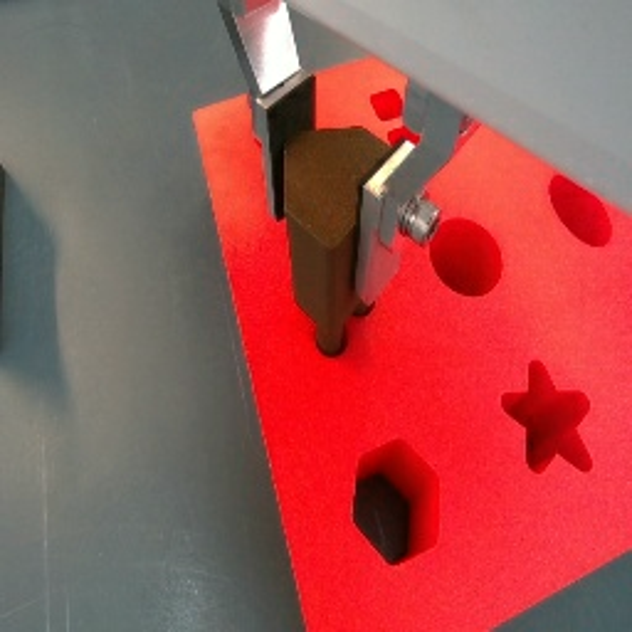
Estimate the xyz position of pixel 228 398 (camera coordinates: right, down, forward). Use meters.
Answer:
(-0.044, 0.034, 0.211)

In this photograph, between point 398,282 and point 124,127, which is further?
point 124,127

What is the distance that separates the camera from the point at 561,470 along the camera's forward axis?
5.89 inches

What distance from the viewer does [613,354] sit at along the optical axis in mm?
168

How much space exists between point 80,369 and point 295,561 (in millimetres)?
153

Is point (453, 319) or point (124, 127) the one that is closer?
point (453, 319)

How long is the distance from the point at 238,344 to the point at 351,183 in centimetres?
12.1

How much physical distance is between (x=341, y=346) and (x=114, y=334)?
140 millimetres

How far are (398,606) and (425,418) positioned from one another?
0.053 metres

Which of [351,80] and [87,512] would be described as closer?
[87,512]

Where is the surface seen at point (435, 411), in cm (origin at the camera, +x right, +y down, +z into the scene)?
(5.2, 2.9, 15.8)

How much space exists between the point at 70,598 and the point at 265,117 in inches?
7.10

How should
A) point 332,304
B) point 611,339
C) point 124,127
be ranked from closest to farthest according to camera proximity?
1. point 332,304
2. point 611,339
3. point 124,127

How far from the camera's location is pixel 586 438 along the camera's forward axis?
15.4cm

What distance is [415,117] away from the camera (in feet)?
0.337

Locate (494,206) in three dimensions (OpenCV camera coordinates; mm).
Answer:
(96, -43, 198)

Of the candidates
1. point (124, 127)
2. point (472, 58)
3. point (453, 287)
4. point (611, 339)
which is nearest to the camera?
point (472, 58)

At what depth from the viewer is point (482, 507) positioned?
0.472 ft

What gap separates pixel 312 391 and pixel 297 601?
0.255 ft

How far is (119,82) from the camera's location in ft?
0.996

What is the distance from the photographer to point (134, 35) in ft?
1.066

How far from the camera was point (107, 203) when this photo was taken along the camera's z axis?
25.9 cm

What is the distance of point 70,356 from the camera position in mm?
217
